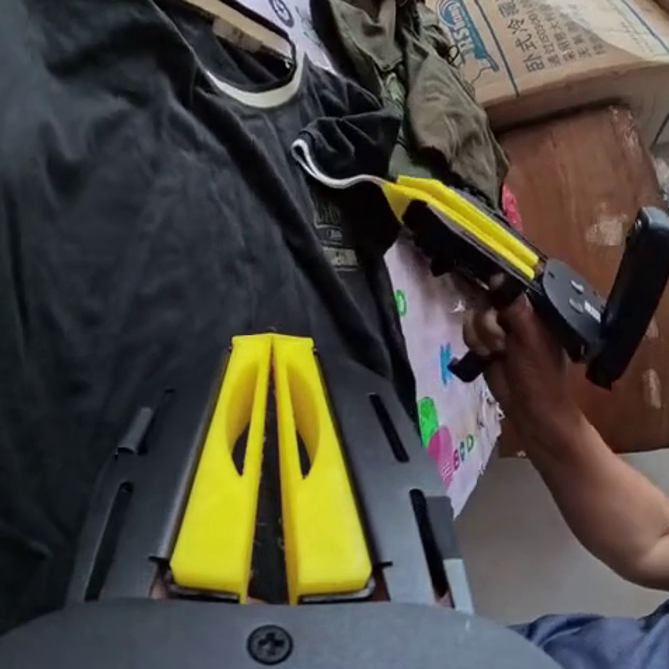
Looking at this photo, would you say point 392,349 is nearer to the camera than point 62,197? Answer yes or no.

no

what is distance of point 45,539 to the camera

14.1 cm

Of point 105,414 and point 610,425, which lies nearer to the camera?

point 105,414

Out of point 327,449 and point 96,279, which one is the farther away?

point 96,279

What's the as-the-crow-flies distance from point 610,425 to point 62,197?

150.6 cm

How far is point 105,414 to point 45,539?

7.6 cm

